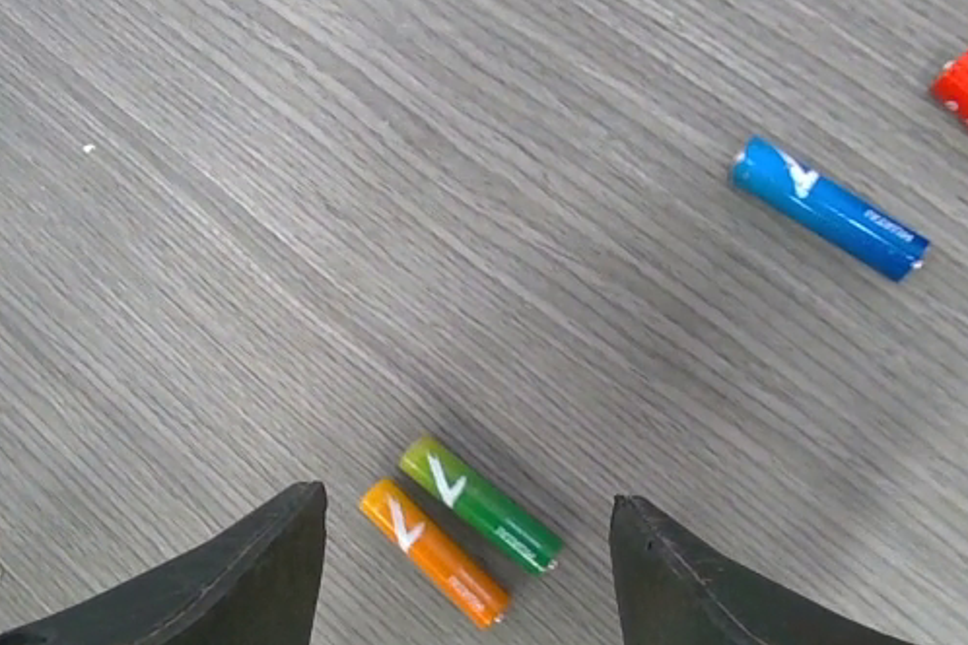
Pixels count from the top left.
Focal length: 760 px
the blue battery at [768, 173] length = 42 mm
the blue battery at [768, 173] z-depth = 157 mm
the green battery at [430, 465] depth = 177 mm
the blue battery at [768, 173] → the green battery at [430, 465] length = 96 mm
